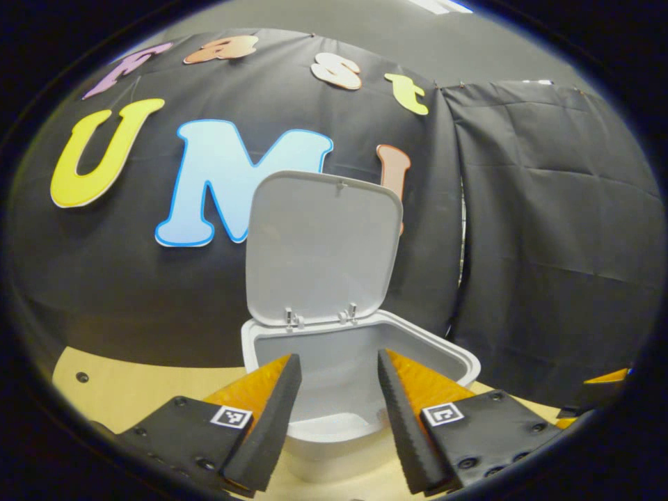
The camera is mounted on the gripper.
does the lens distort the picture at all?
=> yes, it has a strong fisheye look with dark, rounded edges.
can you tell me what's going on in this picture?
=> a two-fingered gripper is facing an open, light-coloured bin on a wooden surface, with colourful letters hung on a black curtain behind it.
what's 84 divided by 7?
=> 12
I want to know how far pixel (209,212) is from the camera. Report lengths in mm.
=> Approx. 410 mm
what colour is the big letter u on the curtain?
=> yellow
